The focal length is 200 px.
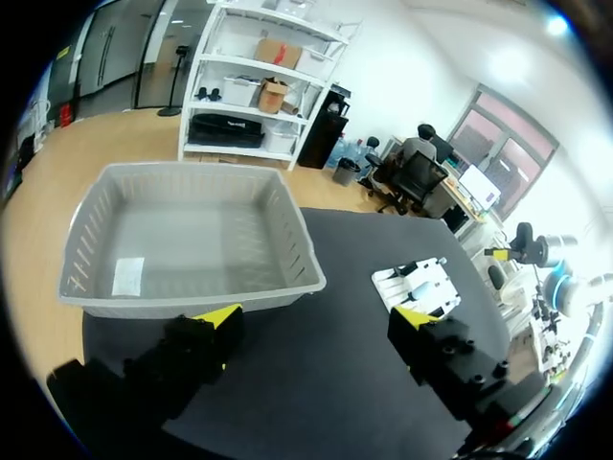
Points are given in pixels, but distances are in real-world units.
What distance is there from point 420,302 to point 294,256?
29.3cm

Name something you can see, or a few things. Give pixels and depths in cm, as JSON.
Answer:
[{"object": "grey slatted box", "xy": [192, 298], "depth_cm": 16.4}]

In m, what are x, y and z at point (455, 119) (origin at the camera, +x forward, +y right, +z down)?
(2.367, 2.355, -1.937)

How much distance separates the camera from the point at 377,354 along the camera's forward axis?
263 millimetres

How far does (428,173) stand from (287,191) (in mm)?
1857

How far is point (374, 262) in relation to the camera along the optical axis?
40.8cm

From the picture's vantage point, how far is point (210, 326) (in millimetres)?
71

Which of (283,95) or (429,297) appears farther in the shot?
(283,95)

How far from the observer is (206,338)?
0.061 metres

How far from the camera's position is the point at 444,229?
763 millimetres

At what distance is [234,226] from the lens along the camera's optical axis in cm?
33.3

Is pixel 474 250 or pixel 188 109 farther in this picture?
pixel 474 250

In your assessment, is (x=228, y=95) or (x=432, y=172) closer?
(x=228, y=95)

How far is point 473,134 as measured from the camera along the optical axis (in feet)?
7.035

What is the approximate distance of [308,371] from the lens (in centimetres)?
21.1

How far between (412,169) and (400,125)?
1119 mm

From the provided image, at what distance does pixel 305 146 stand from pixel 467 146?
8.411 feet

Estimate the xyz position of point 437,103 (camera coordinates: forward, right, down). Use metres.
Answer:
(2.151, 1.836, -1.967)
